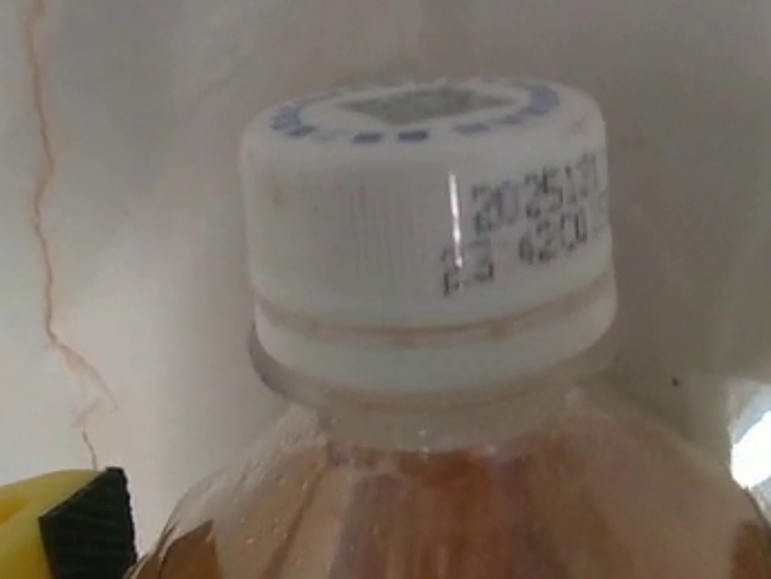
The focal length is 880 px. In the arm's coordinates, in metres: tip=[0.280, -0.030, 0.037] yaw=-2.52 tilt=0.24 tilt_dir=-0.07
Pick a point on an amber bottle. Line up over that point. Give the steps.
Amber bottle: at (431, 562)
Spot straight below the gripper: (461, 517)
Gap right in the picture ≈ 0.000 m
Gap up in the picture ≈ 0.011 m, after correcting for the viewing angle (in raw pixels, the point is below the landing spot)
Picture right, in the arm's axes = (cos(yaw), sin(yaw)) = (cos(-2.52), sin(-2.52)) = (-0.813, -0.582)
Picture up, in the arm's axes = (-sin(yaw), cos(yaw)) = (0.582, -0.813)
Move = gap right × picture right + gap up × picture up = 0.000 × (-0.813, -0.582) + 0.011 × (0.582, -0.813) = (0.006, -0.009) m
New position = tip + move = (0.280, -0.030) + (0.006, -0.009) = (0.286, -0.039) m
Length of the move = √(0.006² + (-0.009)²) = 0.011 m
Lined up already (within 0.02 m)? 0.011 < 0.02, so yes
